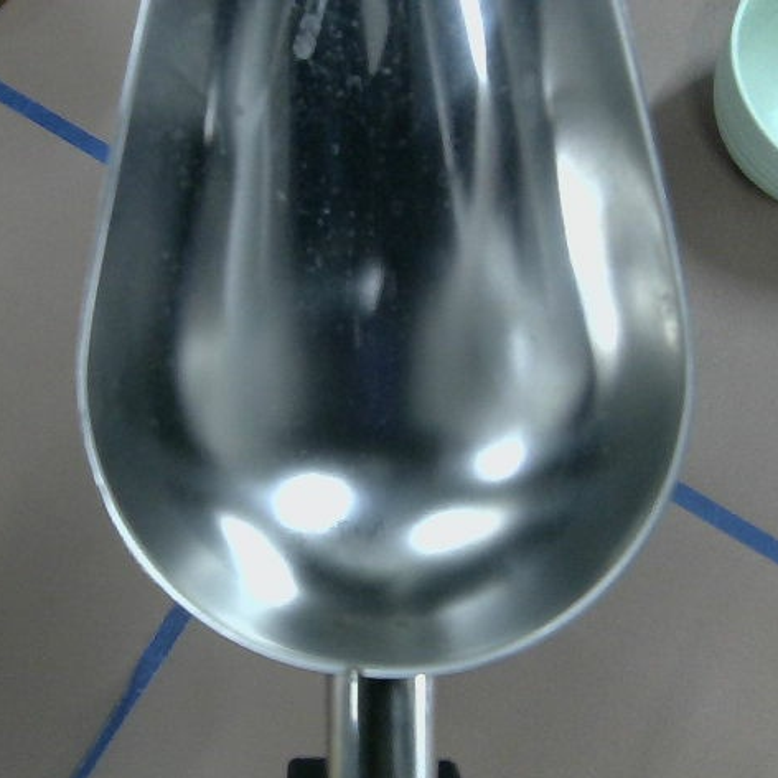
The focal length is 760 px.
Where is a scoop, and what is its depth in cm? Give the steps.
Position in the image: (384, 345)
Endpoints: (79, 395), (686, 395)
Size in the image = 686 - 79 = 607 px
Actual size ≈ 8.5 cm
Distance = focal length · actual size / size in the image = 760 · 8.5 / 607 = 10.6 cm
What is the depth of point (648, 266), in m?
0.111
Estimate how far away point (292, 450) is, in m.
0.105
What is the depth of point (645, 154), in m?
0.113
